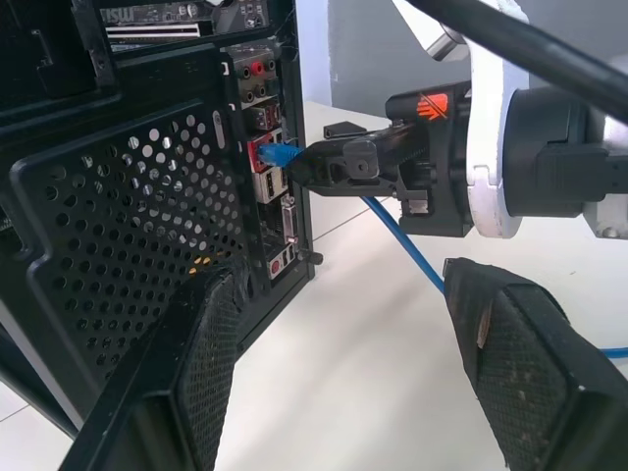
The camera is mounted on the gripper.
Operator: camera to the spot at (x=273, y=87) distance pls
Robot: 22.4 centimetres
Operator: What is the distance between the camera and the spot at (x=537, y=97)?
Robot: 12.8 centimetres
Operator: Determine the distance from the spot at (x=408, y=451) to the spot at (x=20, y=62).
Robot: 23.6 centimetres
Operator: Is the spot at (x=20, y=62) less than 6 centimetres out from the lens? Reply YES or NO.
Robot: NO
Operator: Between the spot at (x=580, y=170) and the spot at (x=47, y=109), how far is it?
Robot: 17.3 centimetres
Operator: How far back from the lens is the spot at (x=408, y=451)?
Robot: 20.5 centimetres
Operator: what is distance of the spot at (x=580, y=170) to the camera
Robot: 11.9 centimetres
